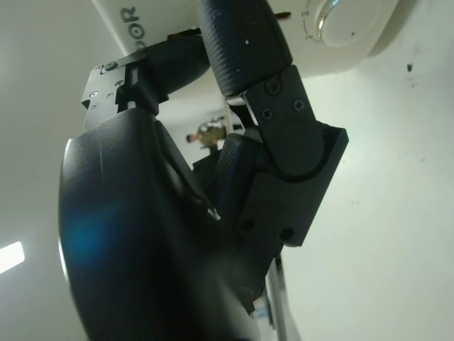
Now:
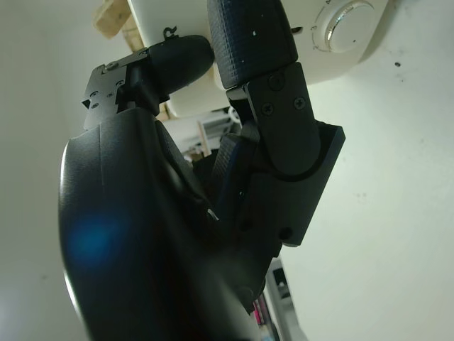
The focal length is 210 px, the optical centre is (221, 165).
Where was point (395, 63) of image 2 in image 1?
[407, 65]
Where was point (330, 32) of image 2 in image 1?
[322, 21]
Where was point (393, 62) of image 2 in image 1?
[405, 63]
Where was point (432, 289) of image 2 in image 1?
[402, 312]
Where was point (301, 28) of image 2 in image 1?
[289, 14]
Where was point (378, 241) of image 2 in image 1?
[361, 250]
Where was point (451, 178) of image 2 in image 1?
[442, 210]
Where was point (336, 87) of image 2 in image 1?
[344, 80]
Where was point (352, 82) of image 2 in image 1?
[360, 77]
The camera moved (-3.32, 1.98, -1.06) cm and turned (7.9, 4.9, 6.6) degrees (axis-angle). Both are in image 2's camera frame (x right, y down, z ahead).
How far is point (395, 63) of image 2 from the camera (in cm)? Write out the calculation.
Match in image 1: (407, 65)
Lens distortion: small
Corrected for the turn = (407, 65) rotated by (-7.9, -4.9, -6.6) degrees = (359, 87)
Shift in x = 359 - 395 = -36 px
Pixels from centre = 359 - 221 = 138 px
Depth = (focal length × move right - pixels from centre × move ahead) / shift = (210 × (-3.32) - 138 × (-1.06)) / (-36) = (-697.2 - (-146.28)) / (-36) = -550.92 / (-36) = 15.3 cm
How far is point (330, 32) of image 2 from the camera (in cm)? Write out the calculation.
Match in image 1: (322, 21)
Lens distortion: small
Corrected for the turn = (322, 21) rotated by (-7.9, -4.9, -6.6) degrees = (280, 56)
Shift in x = 280 - 330 = -50 px
Pixels from centre = 280 - 221 = 59 px
Depth = (focal length × move right - pixels from centre × move ahead) / shift = (210 × (-3.32) - 59 × (-1.06)) / (-50) = (-697.2 - (-62.54)) / (-50) = -634.66 / (-50) = 12.7 cm
